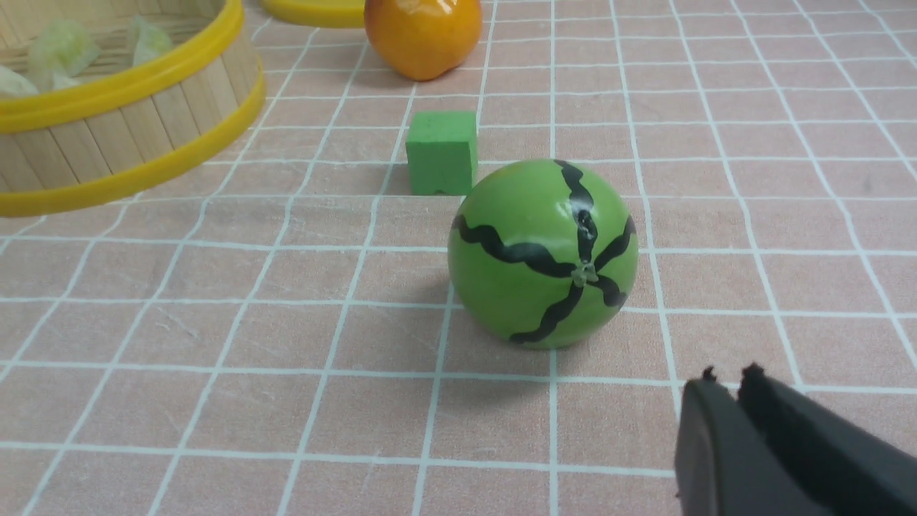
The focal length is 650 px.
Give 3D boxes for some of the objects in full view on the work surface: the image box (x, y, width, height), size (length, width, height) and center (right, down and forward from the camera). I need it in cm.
green toy watermelon: [448, 159, 190, 190], [7.0, 4.3, 7.7], [3.2, 0.8, 25.4] cm

